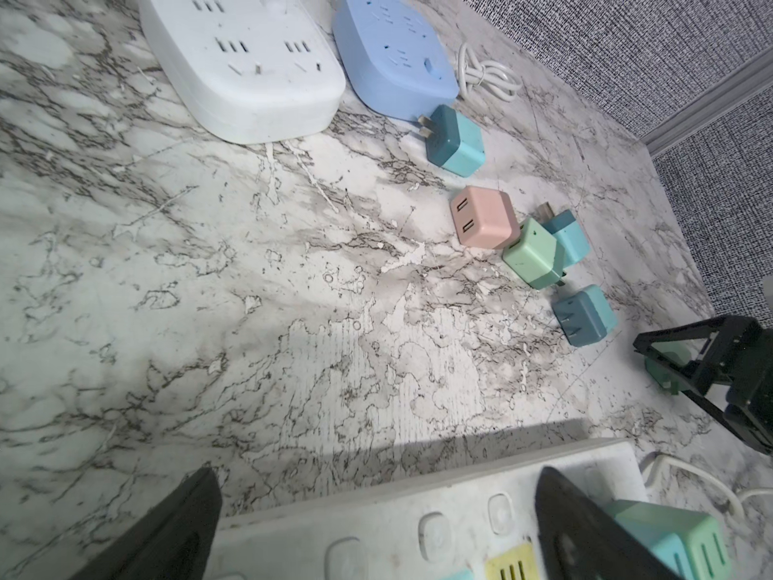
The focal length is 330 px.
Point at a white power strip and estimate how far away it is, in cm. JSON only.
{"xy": [251, 67], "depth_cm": 17.8}
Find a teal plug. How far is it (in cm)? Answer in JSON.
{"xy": [453, 135], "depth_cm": 26.3}
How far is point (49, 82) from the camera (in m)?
0.154
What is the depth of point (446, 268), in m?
0.247
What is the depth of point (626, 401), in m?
0.308
